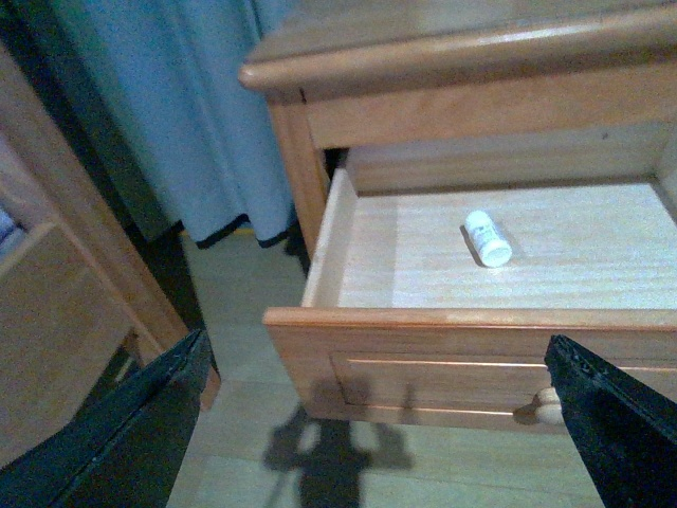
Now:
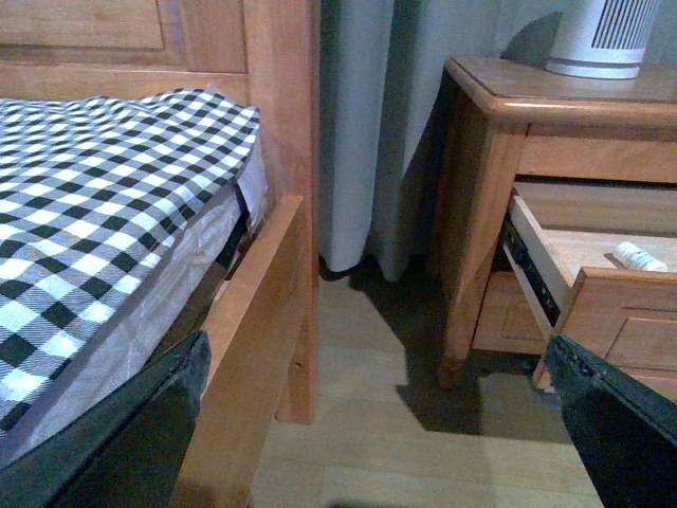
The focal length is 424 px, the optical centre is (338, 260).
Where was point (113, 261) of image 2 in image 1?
out of view
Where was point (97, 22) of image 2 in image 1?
out of view
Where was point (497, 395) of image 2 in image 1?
hidden
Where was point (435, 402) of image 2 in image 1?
hidden
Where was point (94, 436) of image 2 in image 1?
on the gripper
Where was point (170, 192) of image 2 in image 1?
out of view
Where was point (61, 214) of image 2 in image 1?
out of view
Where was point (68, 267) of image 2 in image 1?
out of view
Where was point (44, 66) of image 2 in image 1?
out of view
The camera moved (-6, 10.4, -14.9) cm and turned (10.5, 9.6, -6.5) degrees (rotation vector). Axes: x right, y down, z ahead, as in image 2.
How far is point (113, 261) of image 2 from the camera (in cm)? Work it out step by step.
Same point in image 1: out of view, so can't triangulate
Estimated depth: about 20.0 cm
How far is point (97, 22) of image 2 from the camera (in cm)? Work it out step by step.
Same point in image 1: out of view, so can't triangulate
Estimated depth: about 40.9 cm
